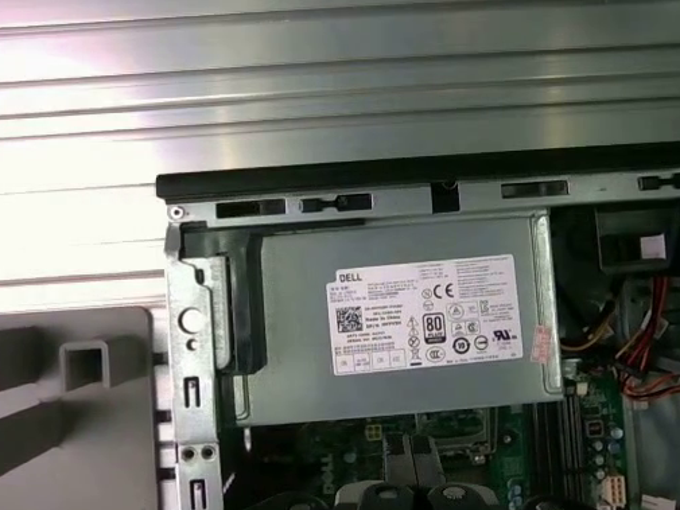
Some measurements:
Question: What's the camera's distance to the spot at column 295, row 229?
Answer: 21.6 centimetres

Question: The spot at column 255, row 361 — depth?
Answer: 21.2 centimetres

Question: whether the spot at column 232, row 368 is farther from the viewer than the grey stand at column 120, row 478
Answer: no

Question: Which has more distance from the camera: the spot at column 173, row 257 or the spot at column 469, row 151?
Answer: the spot at column 469, row 151

